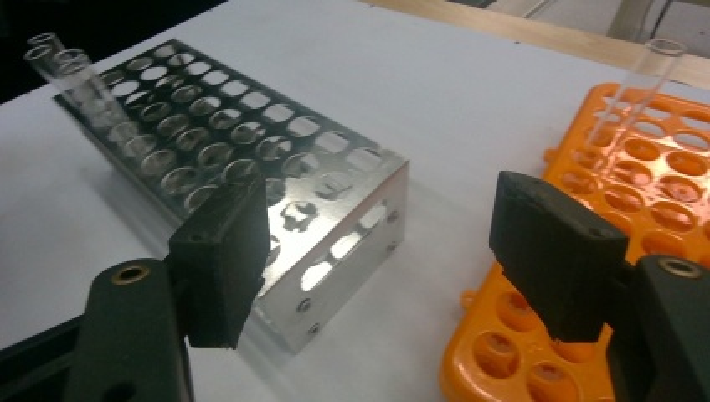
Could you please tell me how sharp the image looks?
Slightly soft and grainy
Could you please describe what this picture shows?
Two black gripper fingers are held over a white table with a metal test tube rack on the left and an orange one on the right, each holding clear tubes.
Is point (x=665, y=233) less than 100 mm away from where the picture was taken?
Nope
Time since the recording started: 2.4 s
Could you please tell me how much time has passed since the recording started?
2.4 seconds have passed since the recording started.
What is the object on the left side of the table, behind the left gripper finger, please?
It is a silver metal test tube rack.
